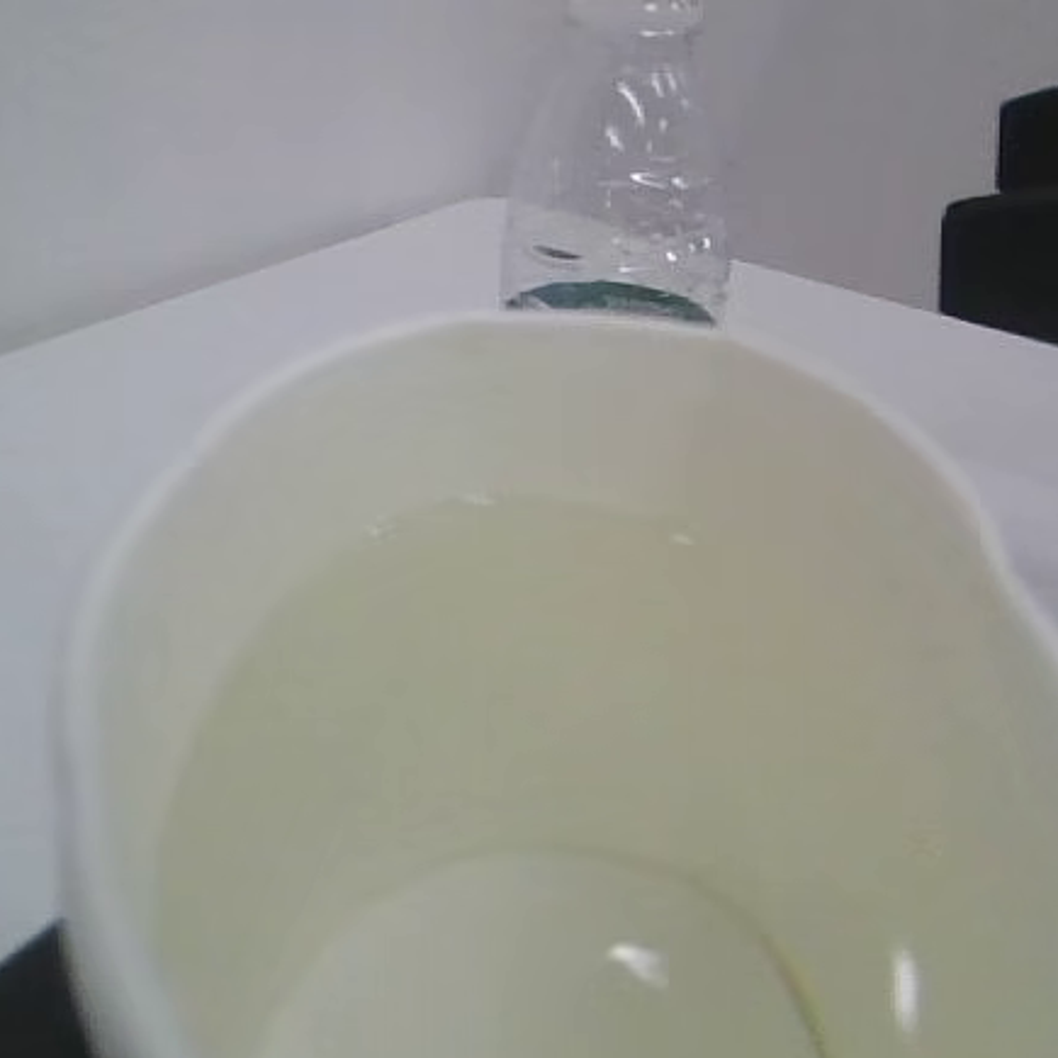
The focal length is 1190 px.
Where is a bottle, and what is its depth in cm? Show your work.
Location: (614, 205)
Edges: (524, 150), (716, 162)
Size in the image = √((716 - 524)² + (162 - 150)²) = 192 px
True size ≈ 4.6 cm
Distance from the camera = focal length · true size / size in the image = 1190 · 4.6 / 192 = 28.5 cm
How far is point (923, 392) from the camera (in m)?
0.464
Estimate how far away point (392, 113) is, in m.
0.600
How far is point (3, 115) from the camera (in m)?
0.449
